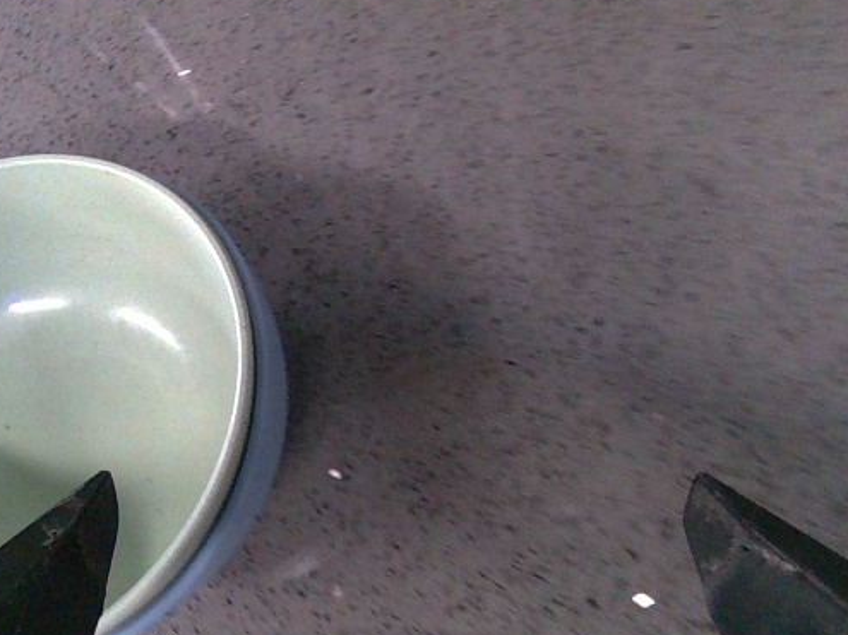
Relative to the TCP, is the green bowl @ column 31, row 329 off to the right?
No.
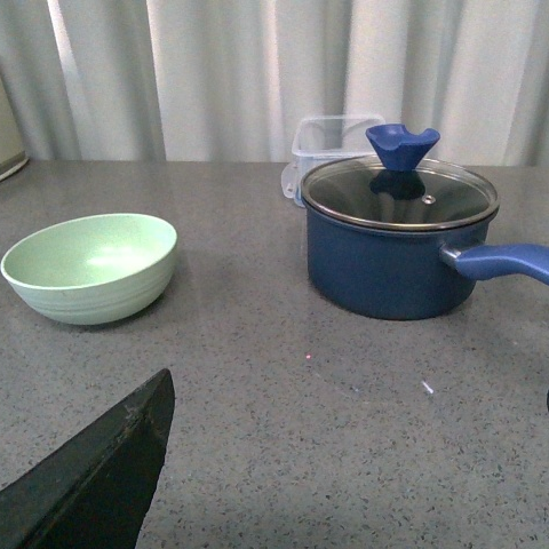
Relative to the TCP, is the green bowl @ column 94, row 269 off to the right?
No.
